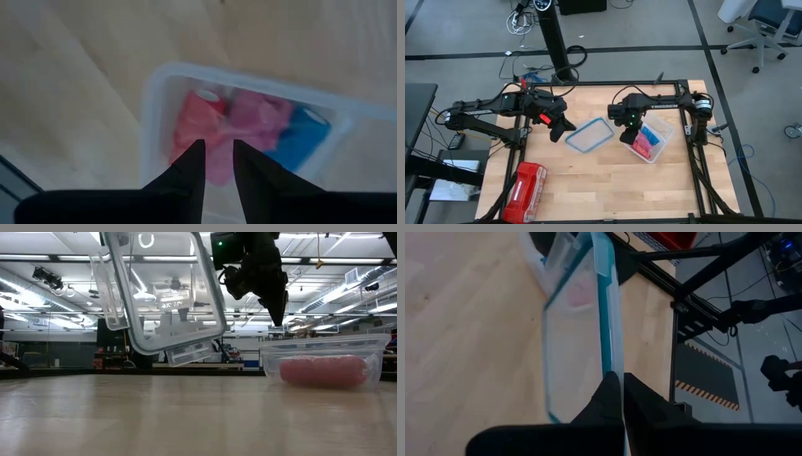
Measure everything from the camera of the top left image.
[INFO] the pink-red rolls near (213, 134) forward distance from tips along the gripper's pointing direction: 0.084 m
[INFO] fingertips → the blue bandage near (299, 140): 0.124 m
